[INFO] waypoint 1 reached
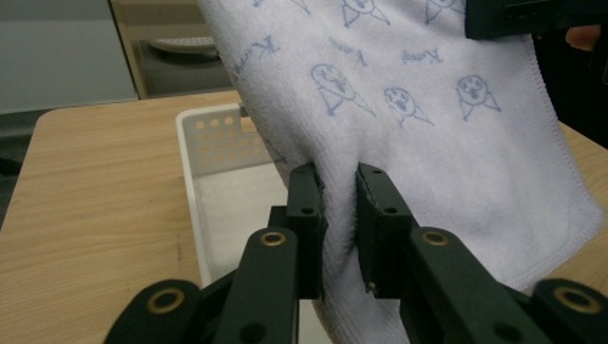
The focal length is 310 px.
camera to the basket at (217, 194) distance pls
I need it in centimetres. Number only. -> 34.1
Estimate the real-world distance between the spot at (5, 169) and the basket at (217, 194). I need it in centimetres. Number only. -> 104.2
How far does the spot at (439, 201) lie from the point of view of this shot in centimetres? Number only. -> 13.3
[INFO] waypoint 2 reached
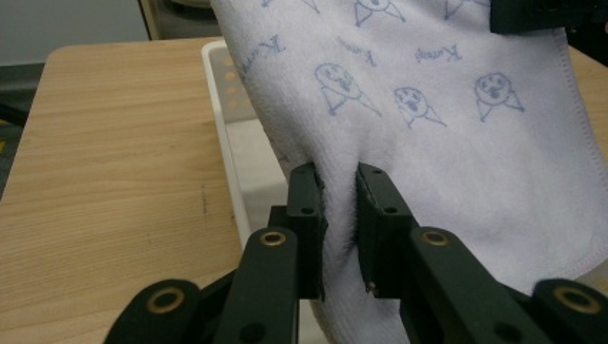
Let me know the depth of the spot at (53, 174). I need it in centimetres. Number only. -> 25.6
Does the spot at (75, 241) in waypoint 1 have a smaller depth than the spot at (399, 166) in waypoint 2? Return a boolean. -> false
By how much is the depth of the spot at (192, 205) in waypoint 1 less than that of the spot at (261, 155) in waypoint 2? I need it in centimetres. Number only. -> 6.7
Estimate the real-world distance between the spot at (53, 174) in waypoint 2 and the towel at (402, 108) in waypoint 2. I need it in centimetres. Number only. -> 27.8
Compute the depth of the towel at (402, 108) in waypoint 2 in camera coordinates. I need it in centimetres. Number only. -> 14.3
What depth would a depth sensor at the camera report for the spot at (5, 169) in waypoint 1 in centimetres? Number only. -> 96.3
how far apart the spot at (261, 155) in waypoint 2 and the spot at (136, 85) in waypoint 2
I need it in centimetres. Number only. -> 17.0
